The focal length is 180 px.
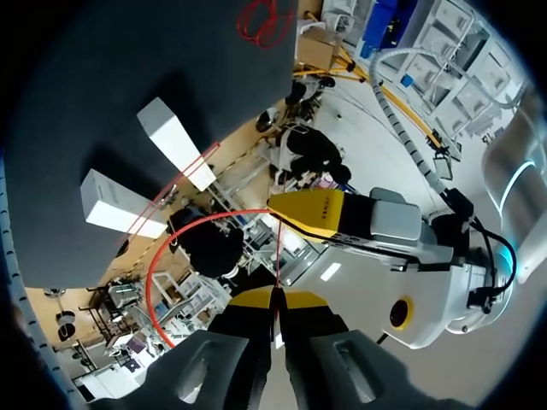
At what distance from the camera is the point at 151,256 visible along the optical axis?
6.933 feet

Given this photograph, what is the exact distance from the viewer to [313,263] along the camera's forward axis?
6.21 meters

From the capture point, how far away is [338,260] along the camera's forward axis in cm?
472.8

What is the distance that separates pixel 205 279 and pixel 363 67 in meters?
5.34

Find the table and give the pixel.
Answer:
[85,68]

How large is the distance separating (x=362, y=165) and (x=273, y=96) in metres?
2.85

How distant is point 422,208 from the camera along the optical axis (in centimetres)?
232.8

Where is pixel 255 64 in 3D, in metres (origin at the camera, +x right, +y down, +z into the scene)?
(-0.065, -0.402, 0.379)

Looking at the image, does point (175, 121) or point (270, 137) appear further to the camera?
point (270, 137)

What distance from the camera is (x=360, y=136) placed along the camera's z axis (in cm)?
245.2

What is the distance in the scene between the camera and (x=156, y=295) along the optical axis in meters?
3.28

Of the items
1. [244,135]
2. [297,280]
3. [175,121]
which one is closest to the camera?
[175,121]

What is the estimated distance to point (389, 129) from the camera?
1.91 m

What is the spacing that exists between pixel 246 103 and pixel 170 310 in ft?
9.89

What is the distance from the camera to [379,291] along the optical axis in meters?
2.10

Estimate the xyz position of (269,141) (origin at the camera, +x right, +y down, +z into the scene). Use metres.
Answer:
(-0.111, -0.858, 2.175)

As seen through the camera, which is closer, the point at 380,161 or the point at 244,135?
the point at 244,135

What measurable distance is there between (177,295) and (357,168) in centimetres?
504.6
